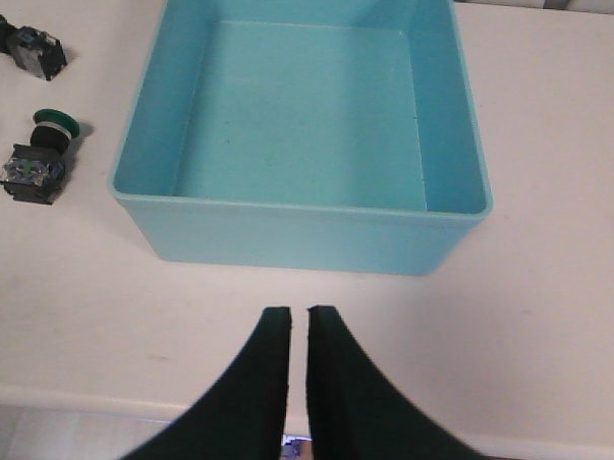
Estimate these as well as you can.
> What distance is point (382, 421) from the camera at, in centimetres?
7.0 cm.
> How much extra depth does point (602, 208) have over point (104, 389), in centimetres?
10.2 cm.
> Say the depth of point (365, 196). Give it in centimetres.
42.6 cm.
> Does point (596, 97) sit beyond the 100 cm mark from the camera?
No.
> How far away does point (234, 117) sit from the point where this was shot, in centimetres?
46.4 cm.
> Estimate the distance that separates point (602, 208) and point (104, 389). Give it in centimetres.
42.0 cm.
